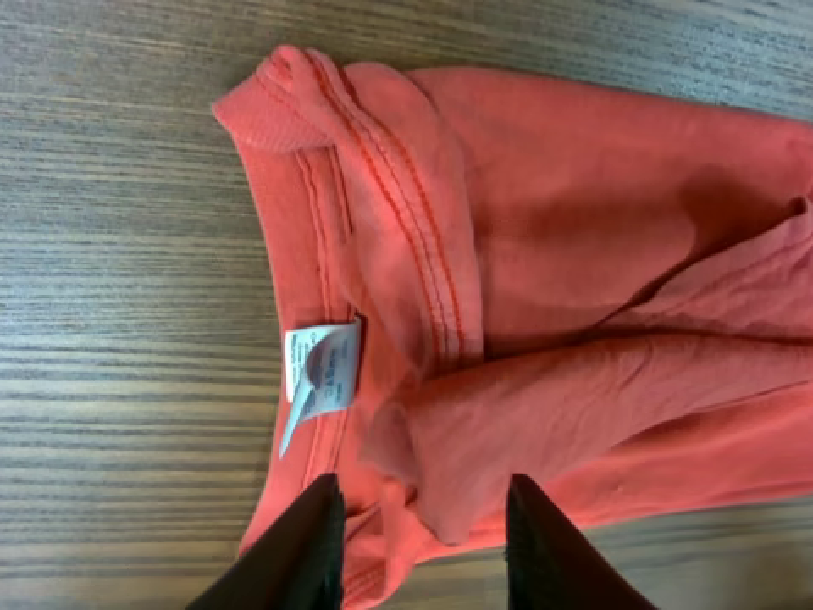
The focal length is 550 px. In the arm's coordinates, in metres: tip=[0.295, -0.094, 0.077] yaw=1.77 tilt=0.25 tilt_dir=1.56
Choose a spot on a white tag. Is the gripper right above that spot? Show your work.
White tag: at (320, 349)
Where the gripper would land: (359, 287)
Gap right in the picture ≈ -0.013 m
Gap up in the picture ≈ -0.020 m
Picture right, in the arm's axes = (cos(yaw), sin(yaw)) = (cos(1.77), sin(1.77)) = (-0.198, 0.980)
Picture up, in the arm's axes = (-sin(yaw), cos(yaw)) = (-0.980, -0.198)
Move = gap right × picture right + gap up × picture up = -0.013 × (-0.198, 0.980) + (-0.020) × (-0.980, -0.198) = (0.022, -0.009) m
New position = tip + move = (0.295, -0.094) + (0.022, -0.009) = (0.317, -0.103) m
Distance to move = √(0.022² + (-0.009)²) = 0.024 m
Lined up (within 0.02 m)? 0.024 ≥ 0.02, so no
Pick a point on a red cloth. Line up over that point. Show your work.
Red cloth: at (652, 277)
Where the gripper would land: (359, 287)
Gap right in the picture ≈ 0.104 m
Gap up in the picture ≈ -0.008 m
Picture right, in the arm's axes = (cos(yaw), sin(yaw)) = (cos(1.77), sin(1.77)) = (-0.198, 0.980)
Picture up, in the arm's axes = (-sin(yaw), cos(yaw)) = (-0.980, -0.198)
Move = gap right × picture right + gap up × picture up = 0.104 × (-0.198, 0.980) + (-0.008) × (-0.980, -0.198) = (-0.013, 0.104) m
New position = tip + move = (0.295, -0.094) + (-0.013, 0.104) = (0.282, 0.010) m
Distance to move = √((-0.013)² + 0.104²) = 0.105 m
Already lined up (within 0.02 m)? 0.105 ≥ 0.02, so no
